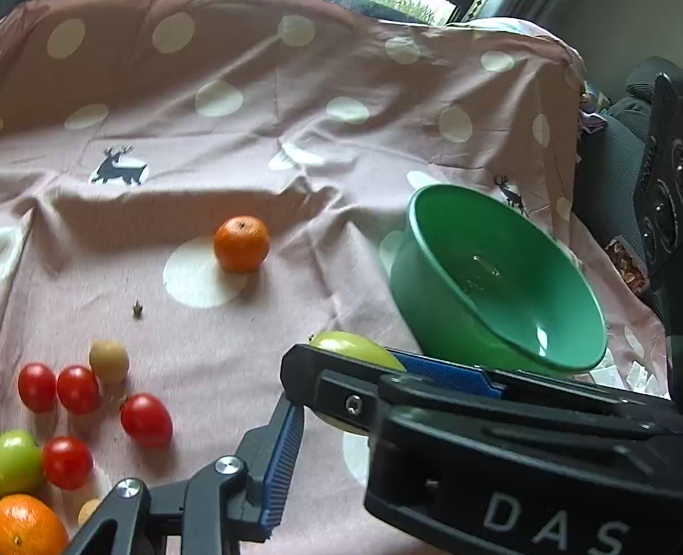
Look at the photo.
What's the length of the vector from the cloth at (x=248, y=143) to the spot at (x=251, y=31), in m?
0.235 metres
From the spot at (x=212, y=134), how far is the spot at (x=125, y=99), in m?
0.174 metres
Distance, the spot at (x=523, y=330) to the spot at (x=321, y=542), in m?
0.272 metres
the cloth at (x=248, y=143) vs the spot at (x=210, y=267), which is further away
The cloth at (x=248, y=143)
Work out whether the spot at (x=321, y=542) or the spot at (x=156, y=119) is the more distant one.
The spot at (x=156, y=119)
Checking: how far is the spot at (x=251, y=31) from my camera right now, in m?
0.432 metres
